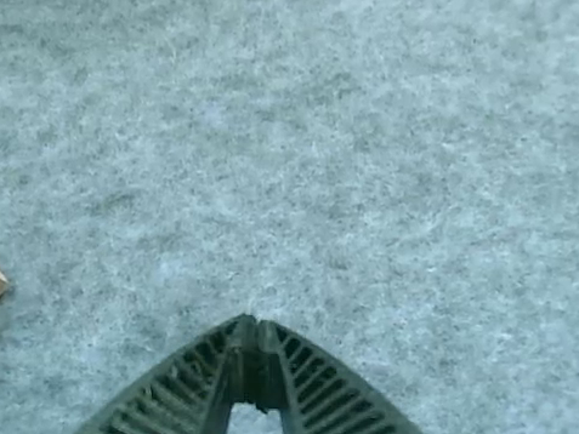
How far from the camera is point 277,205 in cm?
17.0

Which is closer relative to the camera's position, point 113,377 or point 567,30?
point 113,377

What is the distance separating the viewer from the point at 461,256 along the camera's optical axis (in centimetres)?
15.8

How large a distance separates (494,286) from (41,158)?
148 millimetres

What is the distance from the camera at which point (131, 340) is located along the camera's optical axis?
0.517 ft

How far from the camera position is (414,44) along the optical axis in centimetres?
18.8

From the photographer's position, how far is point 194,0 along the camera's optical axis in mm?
203

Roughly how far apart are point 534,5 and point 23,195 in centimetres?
18.3

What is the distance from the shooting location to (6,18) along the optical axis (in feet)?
0.68

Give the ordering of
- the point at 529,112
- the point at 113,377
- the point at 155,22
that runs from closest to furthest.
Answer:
the point at 113,377, the point at 529,112, the point at 155,22

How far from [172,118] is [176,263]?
5.2 cm

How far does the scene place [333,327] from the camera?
0.15 metres

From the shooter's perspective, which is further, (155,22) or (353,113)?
(155,22)

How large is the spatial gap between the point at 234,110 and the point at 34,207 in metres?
0.07

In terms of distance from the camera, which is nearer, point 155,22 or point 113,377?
point 113,377

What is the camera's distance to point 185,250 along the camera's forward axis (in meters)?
0.17

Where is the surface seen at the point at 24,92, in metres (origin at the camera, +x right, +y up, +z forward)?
(-0.093, 0.044, 0.194)

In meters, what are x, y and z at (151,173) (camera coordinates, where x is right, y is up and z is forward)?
(-0.045, 0.014, 0.178)

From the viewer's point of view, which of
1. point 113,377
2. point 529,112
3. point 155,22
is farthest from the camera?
point 155,22

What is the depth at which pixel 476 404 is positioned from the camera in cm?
14.3

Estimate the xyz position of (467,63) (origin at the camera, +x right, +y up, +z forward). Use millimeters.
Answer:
(59, 51, 183)

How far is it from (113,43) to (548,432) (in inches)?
7.28

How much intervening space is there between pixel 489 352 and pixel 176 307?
0.290 ft
